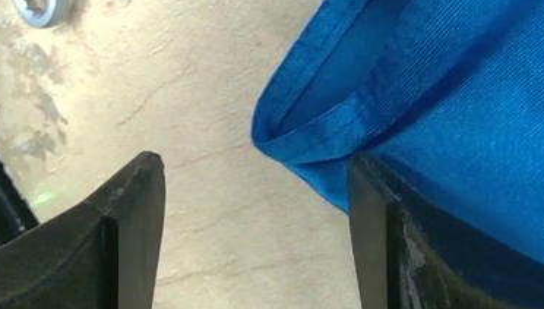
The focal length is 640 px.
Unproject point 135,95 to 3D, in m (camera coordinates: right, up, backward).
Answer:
(-0.050, 0.022, -0.230)

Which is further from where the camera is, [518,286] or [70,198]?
[70,198]

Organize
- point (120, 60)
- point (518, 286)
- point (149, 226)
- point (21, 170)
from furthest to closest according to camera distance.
point (21, 170), point (120, 60), point (149, 226), point (518, 286)

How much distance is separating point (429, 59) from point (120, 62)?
0.421ft

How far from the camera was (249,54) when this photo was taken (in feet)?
0.619

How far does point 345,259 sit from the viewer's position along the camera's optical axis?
0.628 ft

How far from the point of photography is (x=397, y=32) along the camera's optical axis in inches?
5.47

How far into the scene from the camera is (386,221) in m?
0.104

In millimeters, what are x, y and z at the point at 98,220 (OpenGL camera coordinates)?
(-27, -10, -100)

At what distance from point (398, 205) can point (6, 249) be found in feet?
0.200

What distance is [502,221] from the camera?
0.487 ft

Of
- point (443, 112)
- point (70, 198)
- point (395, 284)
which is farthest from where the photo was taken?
point (70, 198)

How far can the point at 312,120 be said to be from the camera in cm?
15.7

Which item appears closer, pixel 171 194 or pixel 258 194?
pixel 258 194

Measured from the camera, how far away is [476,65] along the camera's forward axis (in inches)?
5.46

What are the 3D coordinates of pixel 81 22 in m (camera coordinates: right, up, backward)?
(-0.073, 0.050, -0.237)

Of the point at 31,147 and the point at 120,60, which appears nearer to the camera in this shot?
the point at 120,60

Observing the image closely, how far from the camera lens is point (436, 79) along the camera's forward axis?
0.462ft

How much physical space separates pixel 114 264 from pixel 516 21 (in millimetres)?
93

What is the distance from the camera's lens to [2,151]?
311 millimetres

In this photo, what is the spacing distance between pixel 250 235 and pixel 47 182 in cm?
12.4

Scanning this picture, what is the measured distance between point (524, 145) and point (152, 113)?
13.1cm
